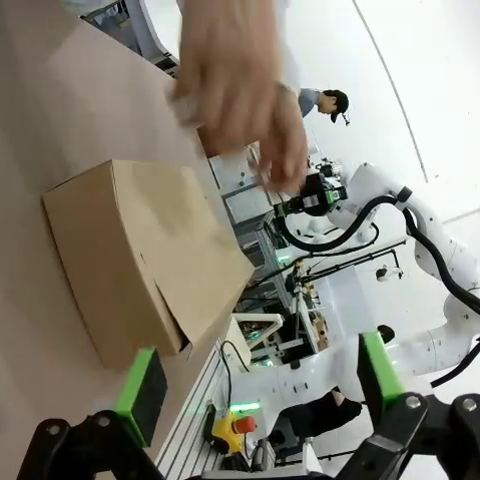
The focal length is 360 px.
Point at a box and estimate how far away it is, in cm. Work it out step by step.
Position in the image: (150, 266)
Endpoints: (115, 160), (187, 345)
Size in pixels = sqrt((187 - 115)**2 + (345 - 160)**2) = 199 px
Real size ~ 18.2 cm
Distance from the camera = focal length * real size / size in pixels = 360 * 18.2 / 199 = 32.9 cm
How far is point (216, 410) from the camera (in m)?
0.790
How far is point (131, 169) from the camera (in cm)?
32.8
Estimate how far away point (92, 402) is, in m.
0.284
